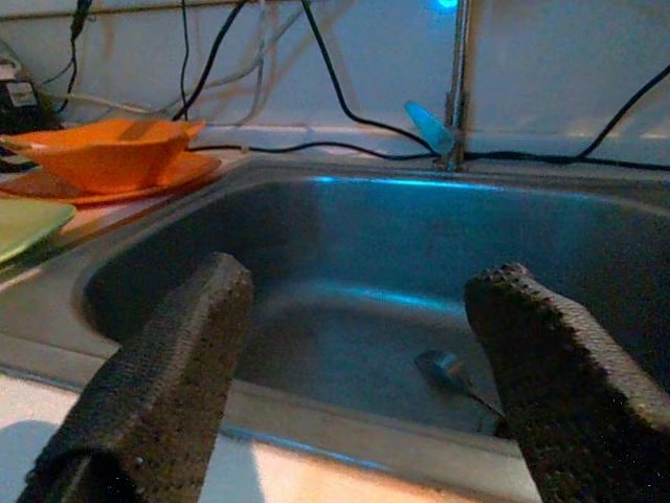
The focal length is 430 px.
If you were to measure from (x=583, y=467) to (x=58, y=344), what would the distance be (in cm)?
22.5

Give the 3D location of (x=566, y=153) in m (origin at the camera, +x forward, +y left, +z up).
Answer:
(0.478, -0.266, 0.106)

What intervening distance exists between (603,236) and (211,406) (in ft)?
1.368

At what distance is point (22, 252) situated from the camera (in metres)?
0.285

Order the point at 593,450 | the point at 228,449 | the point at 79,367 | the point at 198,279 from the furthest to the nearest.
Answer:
1. the point at 79,367
2. the point at 228,449
3. the point at 198,279
4. the point at 593,450

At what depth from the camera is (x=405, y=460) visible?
13.8cm

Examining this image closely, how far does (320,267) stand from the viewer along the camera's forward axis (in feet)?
1.682

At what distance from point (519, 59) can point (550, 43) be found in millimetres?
31

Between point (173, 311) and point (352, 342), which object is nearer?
point (173, 311)

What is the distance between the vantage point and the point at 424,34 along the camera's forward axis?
466mm

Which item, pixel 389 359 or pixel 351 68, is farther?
pixel 351 68

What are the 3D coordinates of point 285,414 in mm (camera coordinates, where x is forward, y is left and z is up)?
(158, 18, -63)

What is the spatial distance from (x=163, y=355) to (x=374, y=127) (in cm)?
50.3

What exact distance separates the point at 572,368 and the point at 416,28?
18.95 inches

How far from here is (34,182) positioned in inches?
18.16

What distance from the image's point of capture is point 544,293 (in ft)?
0.262

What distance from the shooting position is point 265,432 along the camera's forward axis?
0.150 m

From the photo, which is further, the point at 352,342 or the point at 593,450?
the point at 352,342

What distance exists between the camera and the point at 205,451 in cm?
7.2

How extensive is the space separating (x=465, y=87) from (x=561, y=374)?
47.1 centimetres

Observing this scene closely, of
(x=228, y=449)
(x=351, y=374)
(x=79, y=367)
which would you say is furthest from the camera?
(x=351, y=374)

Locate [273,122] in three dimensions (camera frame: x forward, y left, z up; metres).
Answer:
(0.581, 0.084, 0.172)

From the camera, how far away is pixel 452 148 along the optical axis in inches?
18.25
